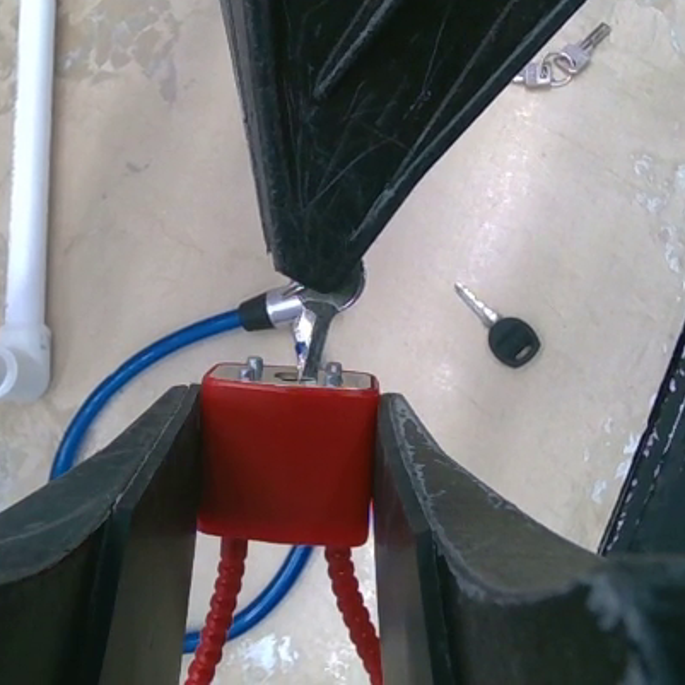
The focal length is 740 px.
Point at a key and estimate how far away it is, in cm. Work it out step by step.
Position in the image: (515, 344)
Edge pixels: (455, 284), (530, 359)
Size in pixels = sqrt((530 - 455)^2 + (359 - 284)^2) = 106 px
Real size: about 6.2 cm
Distance from the camera = focal length * real size / size in pixels = 740 * 6.2 / 106 = 43.3 cm
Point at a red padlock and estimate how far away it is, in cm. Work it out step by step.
Position in the image: (287, 429)
Edge pixels: (279, 541), (291, 367)
Size in pixels = sqrt((291 - 279)^2 + (541 - 367)^2) = 174 px
Real size: about 3.2 cm
Distance from the camera = focal length * real size / size in pixels = 740 * 3.2 / 174 = 13.6 cm
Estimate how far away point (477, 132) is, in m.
0.466
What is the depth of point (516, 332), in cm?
42.9
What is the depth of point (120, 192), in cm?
51.6
